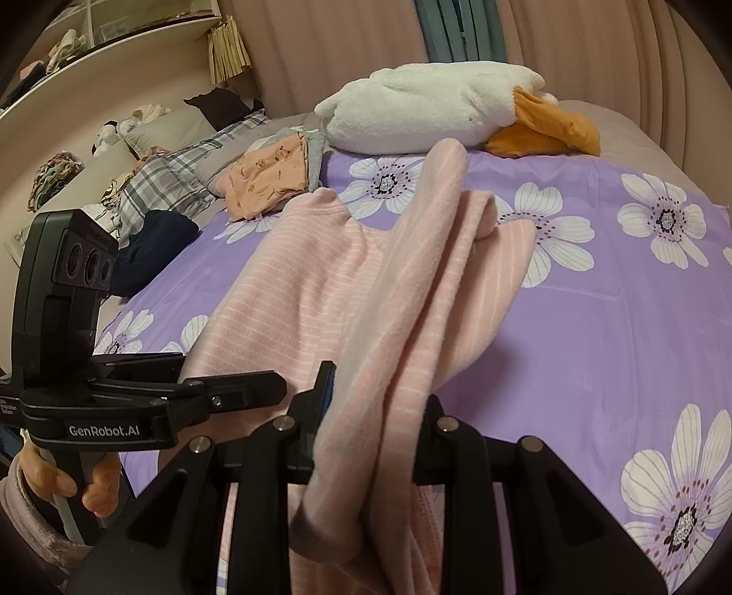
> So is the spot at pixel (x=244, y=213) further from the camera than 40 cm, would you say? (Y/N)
Y.
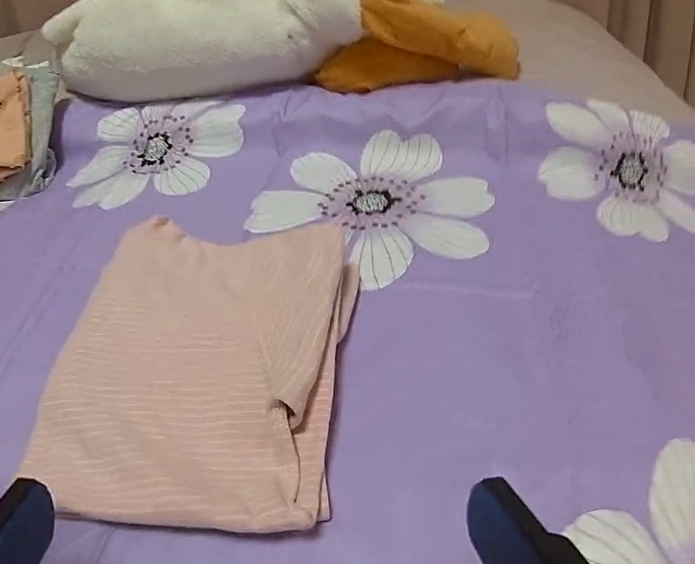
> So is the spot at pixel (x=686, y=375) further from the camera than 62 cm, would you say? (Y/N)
N.
